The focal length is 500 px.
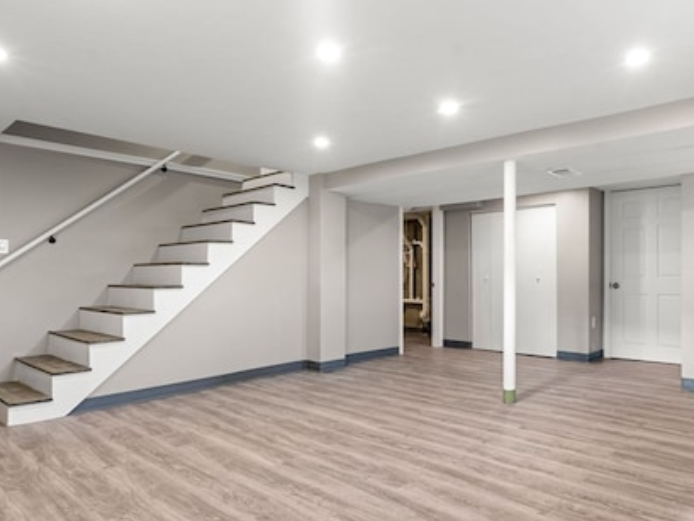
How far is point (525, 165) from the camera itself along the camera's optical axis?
451cm

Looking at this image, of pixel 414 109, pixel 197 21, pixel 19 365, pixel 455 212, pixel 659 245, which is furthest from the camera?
pixel 455 212

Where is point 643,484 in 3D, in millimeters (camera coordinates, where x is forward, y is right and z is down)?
(2493, 1612, 1217)

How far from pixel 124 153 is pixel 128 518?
4.15 meters

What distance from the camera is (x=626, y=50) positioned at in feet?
8.31

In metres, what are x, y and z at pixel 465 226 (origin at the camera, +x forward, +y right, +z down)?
(7.71, 1.90, -0.53)

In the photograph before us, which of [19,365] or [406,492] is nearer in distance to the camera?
[406,492]

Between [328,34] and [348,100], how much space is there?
3.10 feet

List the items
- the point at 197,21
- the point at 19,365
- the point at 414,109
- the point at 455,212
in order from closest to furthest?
the point at 197,21 → the point at 414,109 → the point at 19,365 → the point at 455,212

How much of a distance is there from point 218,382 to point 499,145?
3693 millimetres

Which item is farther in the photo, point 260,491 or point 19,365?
point 19,365

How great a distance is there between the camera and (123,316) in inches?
186

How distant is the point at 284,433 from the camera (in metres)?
3.68

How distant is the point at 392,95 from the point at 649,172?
3055 millimetres

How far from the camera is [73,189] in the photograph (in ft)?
17.7

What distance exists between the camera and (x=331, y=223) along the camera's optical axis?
20.2 feet

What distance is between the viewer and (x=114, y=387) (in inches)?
184

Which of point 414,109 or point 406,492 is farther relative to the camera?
point 414,109

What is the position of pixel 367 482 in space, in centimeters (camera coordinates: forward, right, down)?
(273, 12, 123)

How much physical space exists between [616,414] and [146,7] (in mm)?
4138

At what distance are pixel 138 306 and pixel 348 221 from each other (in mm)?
2683

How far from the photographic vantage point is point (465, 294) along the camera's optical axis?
764cm

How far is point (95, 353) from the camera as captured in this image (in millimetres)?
4531
